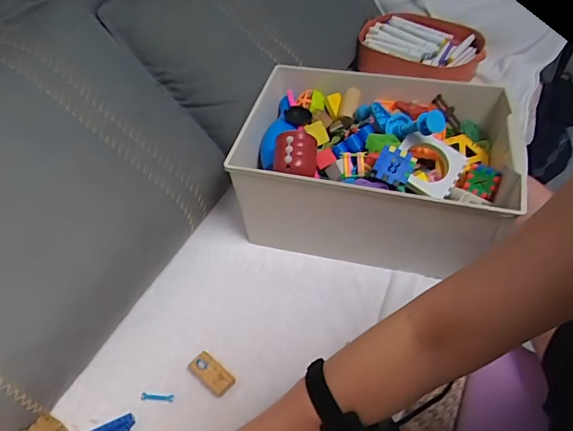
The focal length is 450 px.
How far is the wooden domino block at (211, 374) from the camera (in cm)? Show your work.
Opposite edges: (195, 357), (229, 389)
True size: about 6.1 cm
Size in pixels = sqrt((229 - 195)^2 + (389 - 357)^2) = 47 px
Depth = focal length * true size / size in pixels = 450 * 6.1 / 47 = 58.4 cm
